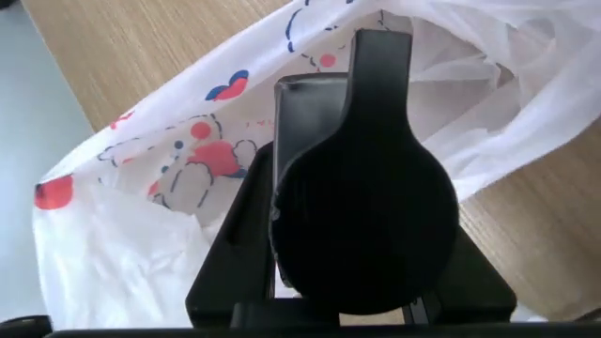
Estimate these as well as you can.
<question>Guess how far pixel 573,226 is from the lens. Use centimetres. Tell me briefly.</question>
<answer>Close to 21.8 cm.</answer>
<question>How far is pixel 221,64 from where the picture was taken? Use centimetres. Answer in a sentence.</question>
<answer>That's 17.7 cm.</answer>
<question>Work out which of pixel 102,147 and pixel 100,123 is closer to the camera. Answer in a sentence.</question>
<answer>That's pixel 102,147.</answer>
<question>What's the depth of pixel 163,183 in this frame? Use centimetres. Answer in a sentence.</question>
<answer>I'd estimate 24.6 cm.</answer>
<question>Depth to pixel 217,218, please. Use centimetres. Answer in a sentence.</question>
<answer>Its depth is about 24.9 cm.</answer>
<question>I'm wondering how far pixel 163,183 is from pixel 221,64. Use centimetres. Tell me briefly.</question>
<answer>Somewhere around 11.9 cm.</answer>
